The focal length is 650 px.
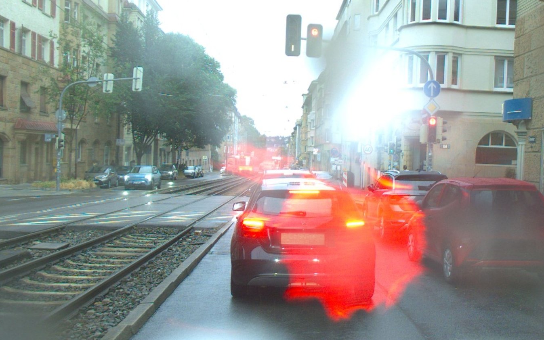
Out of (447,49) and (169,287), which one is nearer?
(169,287)

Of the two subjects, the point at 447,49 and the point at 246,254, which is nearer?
the point at 246,254

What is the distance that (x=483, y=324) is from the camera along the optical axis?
8.82 metres

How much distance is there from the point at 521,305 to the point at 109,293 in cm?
514

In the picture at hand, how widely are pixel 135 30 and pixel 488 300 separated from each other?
176ft

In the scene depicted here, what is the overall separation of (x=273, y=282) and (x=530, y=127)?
12.8 m

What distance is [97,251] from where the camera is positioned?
12698mm

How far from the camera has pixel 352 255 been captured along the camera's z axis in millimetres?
7571

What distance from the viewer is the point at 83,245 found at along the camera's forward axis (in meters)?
12.6

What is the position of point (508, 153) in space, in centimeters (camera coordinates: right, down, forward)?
(1367, -93, 3714)

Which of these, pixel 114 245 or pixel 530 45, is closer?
pixel 114 245

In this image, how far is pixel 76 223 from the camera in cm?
1693

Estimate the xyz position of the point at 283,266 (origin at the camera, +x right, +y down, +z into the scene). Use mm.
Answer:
(133, 1054, 7499)

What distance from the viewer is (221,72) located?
260 feet

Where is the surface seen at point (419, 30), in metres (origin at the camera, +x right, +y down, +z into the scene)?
(7.71, -6.95, 33.92)

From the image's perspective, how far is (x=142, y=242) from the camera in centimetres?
1480

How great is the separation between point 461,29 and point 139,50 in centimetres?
3112

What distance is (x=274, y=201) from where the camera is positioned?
7.62 metres

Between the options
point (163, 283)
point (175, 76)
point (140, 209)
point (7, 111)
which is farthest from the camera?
point (175, 76)

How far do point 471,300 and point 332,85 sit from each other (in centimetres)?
6735

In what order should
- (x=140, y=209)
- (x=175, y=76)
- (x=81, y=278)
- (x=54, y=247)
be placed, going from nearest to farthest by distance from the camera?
(x=81, y=278) < (x=54, y=247) < (x=140, y=209) < (x=175, y=76)

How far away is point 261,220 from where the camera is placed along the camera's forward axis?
7590 millimetres

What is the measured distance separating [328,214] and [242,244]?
3.48ft
